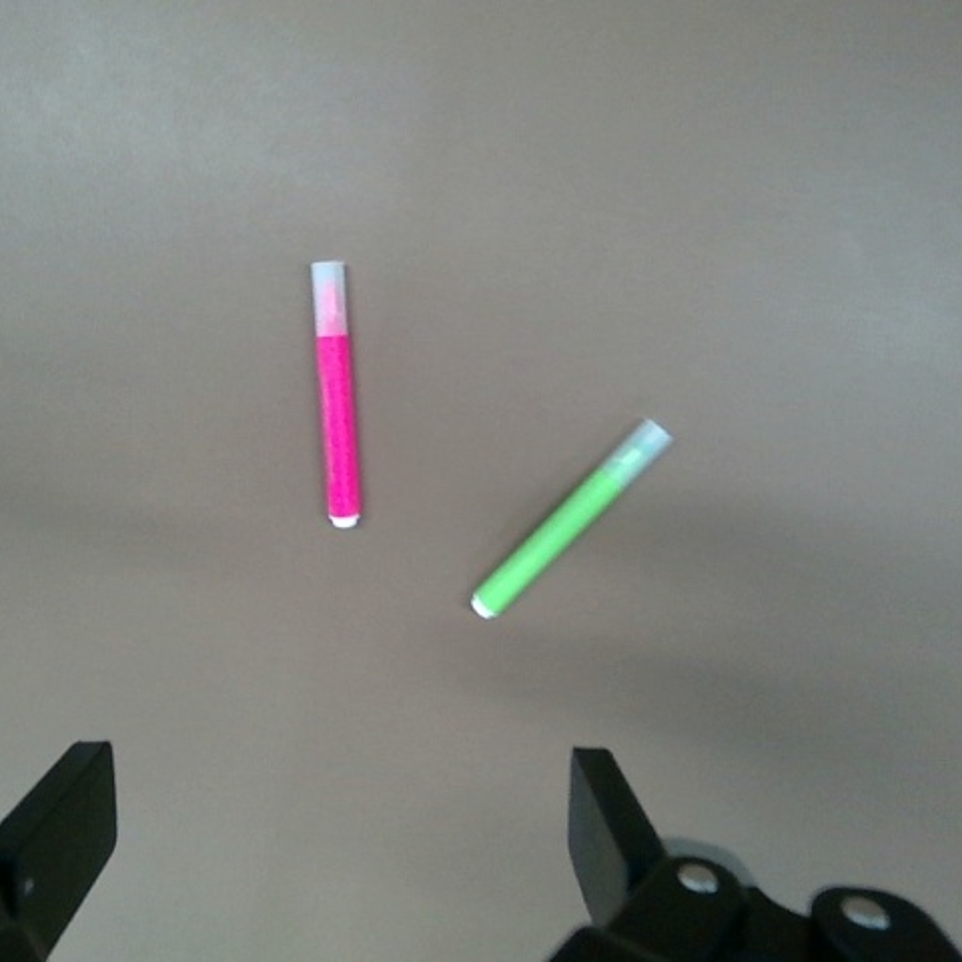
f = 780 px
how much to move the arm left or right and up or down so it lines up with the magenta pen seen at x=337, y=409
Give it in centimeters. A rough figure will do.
Go 2cm to the left and 7cm up.
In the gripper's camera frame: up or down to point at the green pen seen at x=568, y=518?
Should be up.
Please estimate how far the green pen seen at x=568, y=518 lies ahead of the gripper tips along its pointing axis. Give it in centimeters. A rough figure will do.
About 23cm.
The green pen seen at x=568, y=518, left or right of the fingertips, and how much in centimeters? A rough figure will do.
I'd say 10cm to the right.
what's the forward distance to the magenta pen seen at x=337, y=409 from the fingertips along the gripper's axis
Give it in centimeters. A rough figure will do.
23cm more.
